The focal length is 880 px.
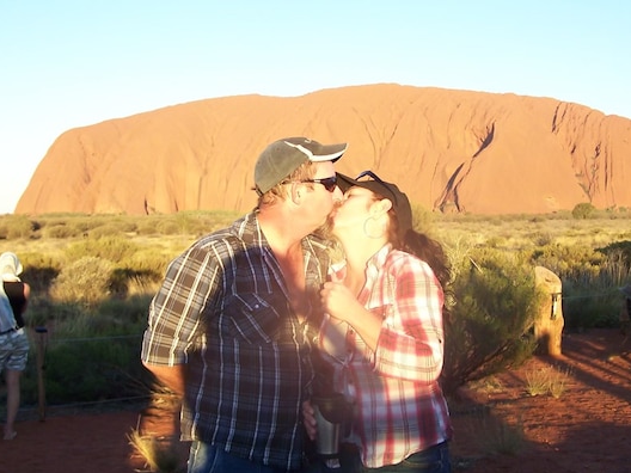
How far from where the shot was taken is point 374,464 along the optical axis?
2.47m

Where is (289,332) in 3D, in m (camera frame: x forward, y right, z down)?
(2.39, -0.07, 0.26)

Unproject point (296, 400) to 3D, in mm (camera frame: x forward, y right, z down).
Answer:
(2371, -50, 441)

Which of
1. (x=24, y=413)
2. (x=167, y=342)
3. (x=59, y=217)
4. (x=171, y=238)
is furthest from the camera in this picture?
(x=59, y=217)

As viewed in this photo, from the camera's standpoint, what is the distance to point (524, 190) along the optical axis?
77.7 m

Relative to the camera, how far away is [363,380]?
2.52m

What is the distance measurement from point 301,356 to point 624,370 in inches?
325

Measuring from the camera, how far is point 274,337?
2348 mm

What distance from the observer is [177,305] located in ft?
7.49

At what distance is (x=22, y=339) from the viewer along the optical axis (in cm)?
762

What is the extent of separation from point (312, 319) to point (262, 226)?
1.04ft

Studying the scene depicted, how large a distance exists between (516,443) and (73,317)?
8295 mm

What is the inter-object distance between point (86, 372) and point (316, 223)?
7.69 meters

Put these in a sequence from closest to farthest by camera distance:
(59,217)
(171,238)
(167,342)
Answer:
(167,342) → (171,238) → (59,217)

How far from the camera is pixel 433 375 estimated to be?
8.04 ft

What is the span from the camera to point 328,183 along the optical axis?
8.04 ft

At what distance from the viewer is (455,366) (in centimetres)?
867

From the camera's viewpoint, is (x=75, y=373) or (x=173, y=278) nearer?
(x=173, y=278)

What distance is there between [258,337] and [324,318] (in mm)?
341

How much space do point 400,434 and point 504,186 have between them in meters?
77.1

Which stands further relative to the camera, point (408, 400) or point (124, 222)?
point (124, 222)

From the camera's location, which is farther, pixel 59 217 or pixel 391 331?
pixel 59 217

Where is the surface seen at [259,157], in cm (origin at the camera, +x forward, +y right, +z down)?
(253, -16, -23)
